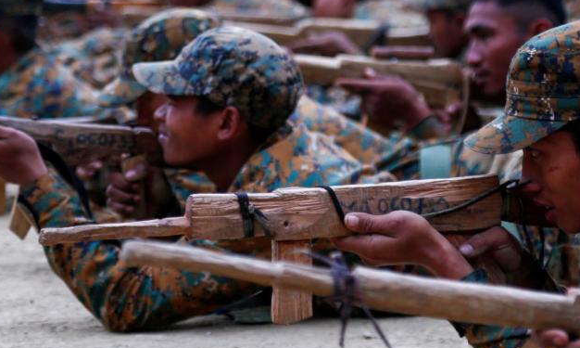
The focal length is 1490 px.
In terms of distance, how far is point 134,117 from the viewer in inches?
215

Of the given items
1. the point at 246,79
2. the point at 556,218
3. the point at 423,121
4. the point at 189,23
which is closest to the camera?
the point at 556,218

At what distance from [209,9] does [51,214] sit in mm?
5304

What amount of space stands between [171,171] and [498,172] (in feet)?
3.99

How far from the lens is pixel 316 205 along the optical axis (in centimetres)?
339

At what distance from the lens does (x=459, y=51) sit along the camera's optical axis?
305 inches

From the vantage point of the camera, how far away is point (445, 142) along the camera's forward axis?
18.9 feet

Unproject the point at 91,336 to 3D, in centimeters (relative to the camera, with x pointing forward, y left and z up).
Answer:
(504, 67, -55)

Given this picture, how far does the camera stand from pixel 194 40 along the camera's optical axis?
483cm

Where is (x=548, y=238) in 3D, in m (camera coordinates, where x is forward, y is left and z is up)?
(5.08, -0.88, -0.22)

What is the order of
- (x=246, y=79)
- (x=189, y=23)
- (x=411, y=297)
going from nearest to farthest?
(x=411, y=297)
(x=246, y=79)
(x=189, y=23)

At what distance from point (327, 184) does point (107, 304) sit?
32.9 inches

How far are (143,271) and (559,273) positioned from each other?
4.61 feet

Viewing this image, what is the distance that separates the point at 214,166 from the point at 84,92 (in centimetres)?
206

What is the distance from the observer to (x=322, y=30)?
8.65 m

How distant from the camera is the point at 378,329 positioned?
2718mm

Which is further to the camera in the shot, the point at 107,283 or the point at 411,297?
the point at 107,283

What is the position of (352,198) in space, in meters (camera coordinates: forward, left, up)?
(3.46, -0.15, -0.06)

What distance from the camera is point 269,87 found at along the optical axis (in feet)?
15.2

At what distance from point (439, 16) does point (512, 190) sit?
429 cm

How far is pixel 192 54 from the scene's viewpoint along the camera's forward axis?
4.64m

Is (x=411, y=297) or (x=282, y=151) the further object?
(x=282, y=151)

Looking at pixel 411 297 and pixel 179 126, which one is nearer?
pixel 411 297
